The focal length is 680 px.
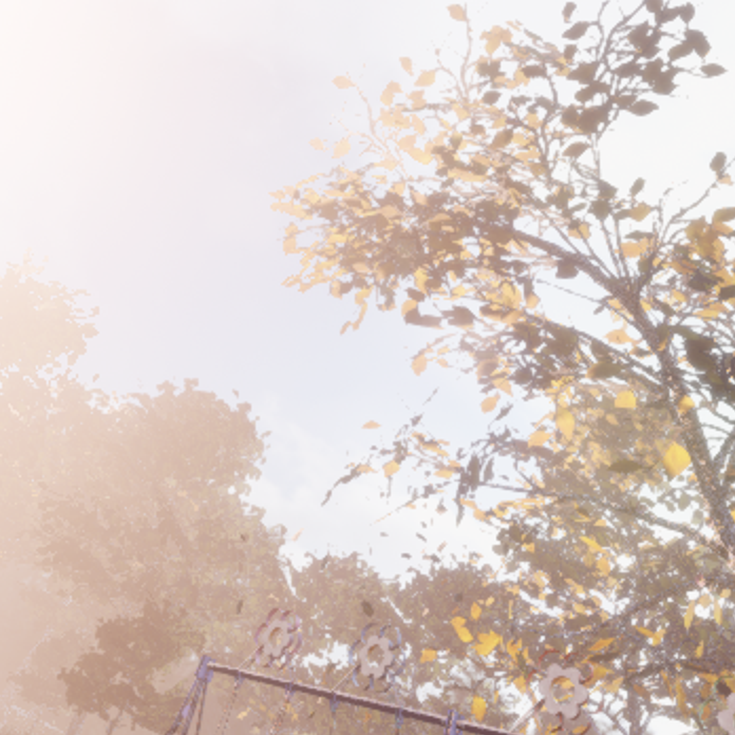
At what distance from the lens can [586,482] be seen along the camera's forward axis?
4955cm

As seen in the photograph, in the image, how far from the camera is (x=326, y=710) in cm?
5090

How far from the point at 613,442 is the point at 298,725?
103 ft

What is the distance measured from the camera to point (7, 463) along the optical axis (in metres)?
61.5

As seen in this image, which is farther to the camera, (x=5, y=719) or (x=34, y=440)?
(x=5, y=719)

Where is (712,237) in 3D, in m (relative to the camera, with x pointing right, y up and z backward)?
(9.44, 3.69, -18.66)

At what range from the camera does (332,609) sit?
196ft

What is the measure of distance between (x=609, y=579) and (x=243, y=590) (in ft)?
89.7

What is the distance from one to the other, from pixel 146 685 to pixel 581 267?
3040cm

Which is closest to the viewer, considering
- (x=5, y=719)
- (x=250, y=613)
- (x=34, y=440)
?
(x=250, y=613)

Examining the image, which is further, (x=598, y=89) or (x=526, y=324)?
(x=526, y=324)

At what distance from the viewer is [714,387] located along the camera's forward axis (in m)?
16.7

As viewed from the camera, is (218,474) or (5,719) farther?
(5,719)

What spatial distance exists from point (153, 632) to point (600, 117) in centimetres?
3318

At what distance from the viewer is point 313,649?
2523 inches

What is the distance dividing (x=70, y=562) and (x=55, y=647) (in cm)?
877

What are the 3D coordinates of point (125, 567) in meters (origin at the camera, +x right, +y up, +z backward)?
(-16.56, -13.17, -47.60)

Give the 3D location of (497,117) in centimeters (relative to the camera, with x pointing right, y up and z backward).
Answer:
(375, 733, -1893)

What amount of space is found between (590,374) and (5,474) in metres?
56.7

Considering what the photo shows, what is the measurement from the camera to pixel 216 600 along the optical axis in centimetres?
5228

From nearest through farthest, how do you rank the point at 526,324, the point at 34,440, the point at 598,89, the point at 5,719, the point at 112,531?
the point at 598,89, the point at 526,324, the point at 112,531, the point at 34,440, the point at 5,719

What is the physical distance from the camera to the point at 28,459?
6168cm

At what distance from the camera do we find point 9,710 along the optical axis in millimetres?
69685
